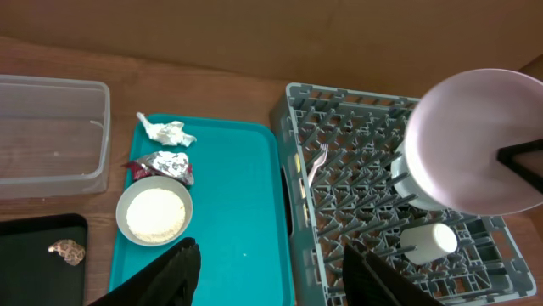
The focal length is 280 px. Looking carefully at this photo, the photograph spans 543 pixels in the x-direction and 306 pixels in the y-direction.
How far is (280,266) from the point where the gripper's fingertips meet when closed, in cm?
46.5

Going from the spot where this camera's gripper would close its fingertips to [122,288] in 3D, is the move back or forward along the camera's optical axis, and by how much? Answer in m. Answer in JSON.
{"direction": "back", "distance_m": 0.035}

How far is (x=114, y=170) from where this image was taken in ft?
1.693

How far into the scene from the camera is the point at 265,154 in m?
0.633

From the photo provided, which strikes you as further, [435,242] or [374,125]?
[374,125]

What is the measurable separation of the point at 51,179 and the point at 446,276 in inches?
30.59

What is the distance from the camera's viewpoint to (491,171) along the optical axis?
0.376 metres

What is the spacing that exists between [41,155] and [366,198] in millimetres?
652

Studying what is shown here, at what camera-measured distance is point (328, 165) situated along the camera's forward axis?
0.650 m

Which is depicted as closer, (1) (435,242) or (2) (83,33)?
(1) (435,242)

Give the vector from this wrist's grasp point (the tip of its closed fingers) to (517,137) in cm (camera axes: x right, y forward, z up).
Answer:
(32.3, 26.3, 5.5)

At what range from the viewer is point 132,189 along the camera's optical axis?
0.471 metres

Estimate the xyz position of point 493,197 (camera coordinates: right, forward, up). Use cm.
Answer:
(29.7, 36.6, -5.9)

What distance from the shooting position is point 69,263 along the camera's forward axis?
0.418m

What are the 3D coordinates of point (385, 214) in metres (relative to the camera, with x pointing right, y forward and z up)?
(0.266, 0.645, -0.142)

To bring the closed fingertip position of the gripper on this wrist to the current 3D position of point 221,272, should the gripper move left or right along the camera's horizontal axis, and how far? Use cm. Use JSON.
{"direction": "left", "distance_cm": 8.9}

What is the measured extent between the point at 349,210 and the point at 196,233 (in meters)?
0.336

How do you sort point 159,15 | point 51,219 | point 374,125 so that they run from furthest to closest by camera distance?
point 374,125, point 159,15, point 51,219

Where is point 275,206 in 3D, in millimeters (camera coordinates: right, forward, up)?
(6, 578, -111)

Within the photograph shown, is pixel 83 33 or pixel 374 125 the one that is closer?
pixel 83 33

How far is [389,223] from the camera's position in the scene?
2.061 ft

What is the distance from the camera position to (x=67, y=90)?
47.4cm

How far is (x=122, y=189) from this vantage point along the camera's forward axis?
50.3cm

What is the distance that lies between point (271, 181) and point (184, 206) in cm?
19.1

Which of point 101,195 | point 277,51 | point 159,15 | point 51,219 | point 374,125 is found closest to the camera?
point 51,219

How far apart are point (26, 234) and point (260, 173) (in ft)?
1.334

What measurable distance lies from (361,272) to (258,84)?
0.695m
